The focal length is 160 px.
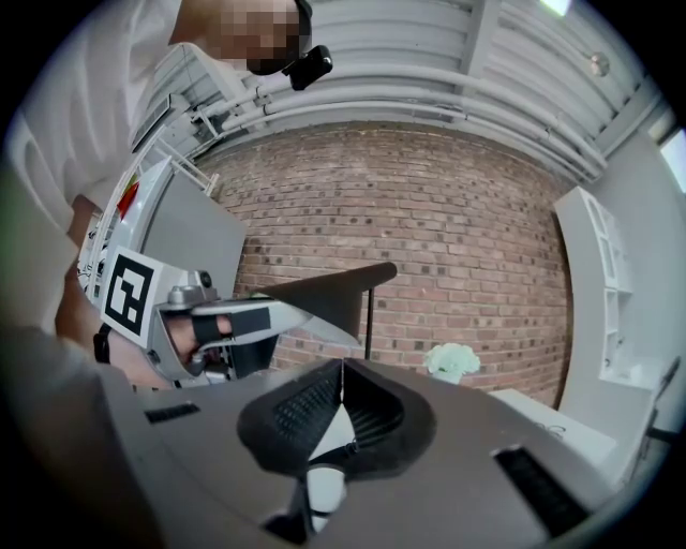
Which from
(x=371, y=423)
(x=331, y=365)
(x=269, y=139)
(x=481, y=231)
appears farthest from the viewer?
(x=269, y=139)

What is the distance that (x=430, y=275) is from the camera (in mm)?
718

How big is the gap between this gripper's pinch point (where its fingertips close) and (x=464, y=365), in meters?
0.375

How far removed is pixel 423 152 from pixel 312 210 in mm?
860

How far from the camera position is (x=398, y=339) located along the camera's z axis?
2.215 ft

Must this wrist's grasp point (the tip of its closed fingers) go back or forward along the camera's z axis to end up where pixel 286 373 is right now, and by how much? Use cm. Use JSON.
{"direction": "back", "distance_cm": 2.5}

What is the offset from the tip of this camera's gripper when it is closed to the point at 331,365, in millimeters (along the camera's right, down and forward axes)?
(-1, 8, -8)

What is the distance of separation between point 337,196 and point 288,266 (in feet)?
1.559

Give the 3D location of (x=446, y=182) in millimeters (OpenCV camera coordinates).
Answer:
(625, -546, 818)

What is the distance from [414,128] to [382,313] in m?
1.408

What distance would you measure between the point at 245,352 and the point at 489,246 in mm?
1076

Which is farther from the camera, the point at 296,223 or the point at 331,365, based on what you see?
the point at 296,223

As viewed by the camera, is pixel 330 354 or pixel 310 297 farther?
pixel 330 354

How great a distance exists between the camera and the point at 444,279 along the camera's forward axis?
704 mm

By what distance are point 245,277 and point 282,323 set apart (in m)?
0.881

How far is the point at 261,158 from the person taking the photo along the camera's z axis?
3.564 ft

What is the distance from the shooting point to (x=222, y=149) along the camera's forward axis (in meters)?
1.280

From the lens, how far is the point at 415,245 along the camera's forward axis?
75.9 cm

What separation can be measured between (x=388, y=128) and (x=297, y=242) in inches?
45.01

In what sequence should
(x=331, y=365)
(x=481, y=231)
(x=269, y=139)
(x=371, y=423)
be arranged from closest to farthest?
(x=371, y=423) < (x=331, y=365) < (x=481, y=231) < (x=269, y=139)

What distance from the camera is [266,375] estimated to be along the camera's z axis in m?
0.076

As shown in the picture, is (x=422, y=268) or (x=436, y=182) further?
(x=436, y=182)

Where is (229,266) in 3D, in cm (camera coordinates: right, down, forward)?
(-58.4, -3.1, 73.7)

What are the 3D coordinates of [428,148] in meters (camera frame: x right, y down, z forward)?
(0.594, -0.871, 0.901)

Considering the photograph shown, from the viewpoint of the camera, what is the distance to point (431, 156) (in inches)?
34.66

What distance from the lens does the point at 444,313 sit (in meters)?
0.670

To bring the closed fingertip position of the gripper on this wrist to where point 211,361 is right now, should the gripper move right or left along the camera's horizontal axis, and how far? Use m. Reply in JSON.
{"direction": "left", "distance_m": 0.124}
